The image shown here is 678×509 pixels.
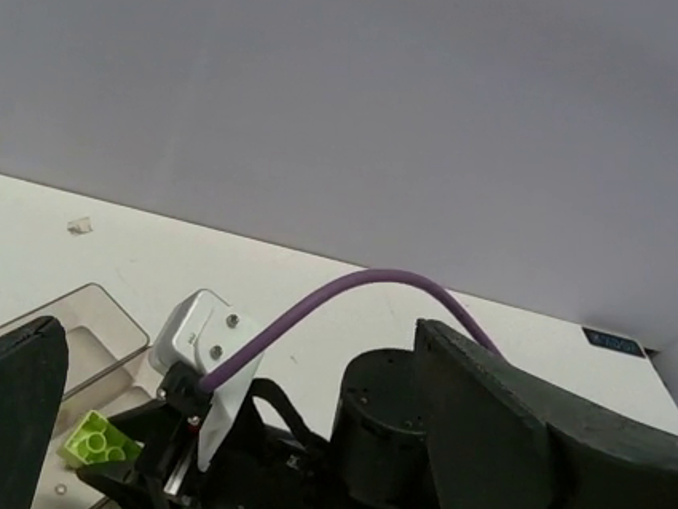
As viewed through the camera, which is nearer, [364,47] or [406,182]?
[364,47]

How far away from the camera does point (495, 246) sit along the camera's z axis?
32.54 inches

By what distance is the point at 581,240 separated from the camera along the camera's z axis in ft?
2.751

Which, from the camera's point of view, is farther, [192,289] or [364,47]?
[192,289]

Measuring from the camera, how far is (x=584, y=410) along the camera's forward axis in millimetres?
94

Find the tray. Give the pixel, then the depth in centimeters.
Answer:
(104, 308), 53.3 centimeters

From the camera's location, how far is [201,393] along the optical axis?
0.897 ft

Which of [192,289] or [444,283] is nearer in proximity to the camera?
[192,289]

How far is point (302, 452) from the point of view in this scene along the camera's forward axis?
32.6 centimetres

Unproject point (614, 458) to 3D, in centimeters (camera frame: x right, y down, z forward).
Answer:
(2.9, 2.2, 7.0)

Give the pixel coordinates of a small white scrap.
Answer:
[80, 224]

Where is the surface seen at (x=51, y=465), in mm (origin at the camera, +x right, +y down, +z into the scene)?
(-222, 164, 459)

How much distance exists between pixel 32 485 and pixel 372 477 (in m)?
0.194

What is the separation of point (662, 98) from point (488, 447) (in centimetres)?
70.5

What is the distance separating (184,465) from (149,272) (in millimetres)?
373

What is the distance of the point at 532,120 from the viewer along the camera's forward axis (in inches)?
27.52

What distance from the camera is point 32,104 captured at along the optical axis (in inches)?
23.31

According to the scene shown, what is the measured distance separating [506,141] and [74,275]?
0.481 m

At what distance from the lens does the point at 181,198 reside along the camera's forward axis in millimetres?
702
